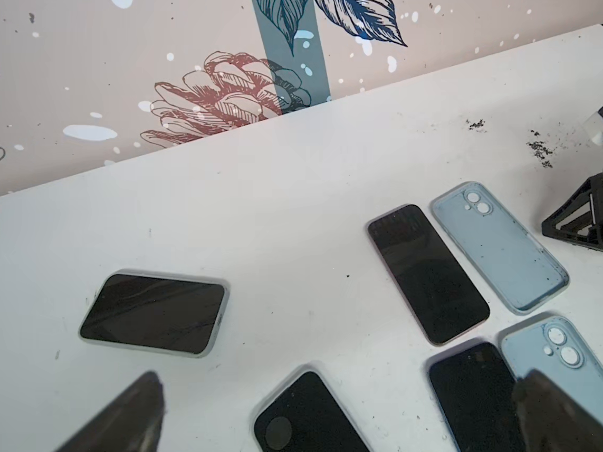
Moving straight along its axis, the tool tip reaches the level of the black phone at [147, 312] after nine inches.
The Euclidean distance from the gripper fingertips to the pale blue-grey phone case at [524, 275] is fourteen inches.
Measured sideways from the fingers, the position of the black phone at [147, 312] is eight inches left.
